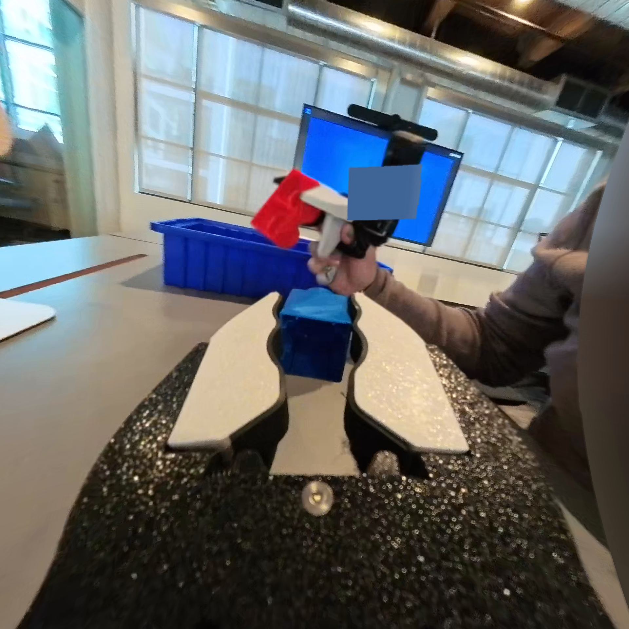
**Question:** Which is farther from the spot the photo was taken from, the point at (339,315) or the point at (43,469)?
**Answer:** The point at (43,469).

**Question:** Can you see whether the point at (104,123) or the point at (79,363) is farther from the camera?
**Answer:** The point at (104,123).

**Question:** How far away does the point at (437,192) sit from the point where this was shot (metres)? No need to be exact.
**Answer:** Approx. 2.8 m.

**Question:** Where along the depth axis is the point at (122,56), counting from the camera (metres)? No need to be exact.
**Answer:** Approx. 3.2 m.

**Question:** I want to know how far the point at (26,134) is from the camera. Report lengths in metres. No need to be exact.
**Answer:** Approx. 2.9 m.

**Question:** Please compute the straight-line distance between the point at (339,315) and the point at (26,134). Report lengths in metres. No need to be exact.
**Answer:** Approx. 4.6 m.

